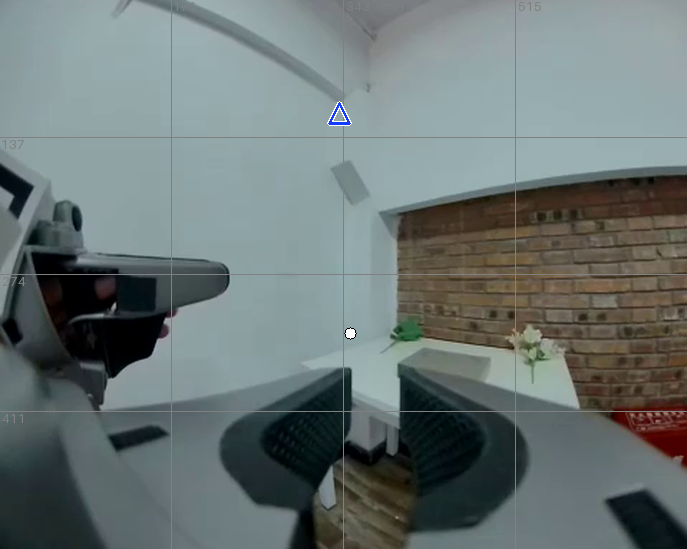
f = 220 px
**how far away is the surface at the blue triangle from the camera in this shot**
1.092 meters

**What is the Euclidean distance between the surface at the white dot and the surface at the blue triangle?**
1.256 meters

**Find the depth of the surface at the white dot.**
1.114 meters

